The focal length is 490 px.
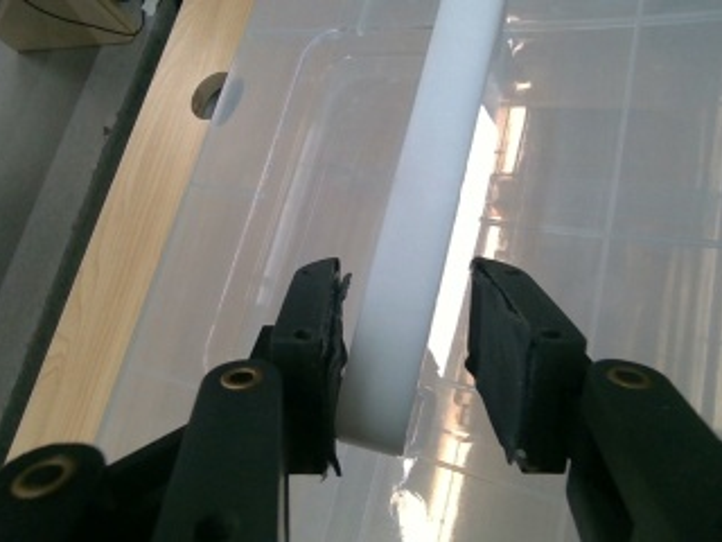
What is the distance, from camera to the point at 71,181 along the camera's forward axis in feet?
4.551

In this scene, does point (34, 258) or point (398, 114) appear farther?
point (34, 258)

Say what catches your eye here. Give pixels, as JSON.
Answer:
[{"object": "white handle", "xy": [420, 213]}]

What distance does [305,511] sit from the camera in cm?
30.1

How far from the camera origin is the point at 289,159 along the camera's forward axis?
38.8cm

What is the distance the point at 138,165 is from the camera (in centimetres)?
44.4

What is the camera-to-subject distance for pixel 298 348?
0.245 feet

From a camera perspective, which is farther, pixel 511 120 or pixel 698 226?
pixel 511 120

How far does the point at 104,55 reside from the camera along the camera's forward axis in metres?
1.506

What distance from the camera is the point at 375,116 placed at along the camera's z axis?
0.370 metres

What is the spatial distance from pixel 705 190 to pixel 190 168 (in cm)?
37.5

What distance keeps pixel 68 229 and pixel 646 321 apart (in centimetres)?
144.0

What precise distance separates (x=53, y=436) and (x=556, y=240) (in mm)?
402

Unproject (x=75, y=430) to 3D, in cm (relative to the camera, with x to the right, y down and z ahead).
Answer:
(-22.3, 12.4, 37.8)

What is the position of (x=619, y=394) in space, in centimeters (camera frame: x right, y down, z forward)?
(3.4, 1.6, 6.5)

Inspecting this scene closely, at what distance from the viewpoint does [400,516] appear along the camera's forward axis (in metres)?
0.281

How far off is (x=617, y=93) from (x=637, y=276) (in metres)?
0.122

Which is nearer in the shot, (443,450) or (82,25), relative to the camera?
(443,450)
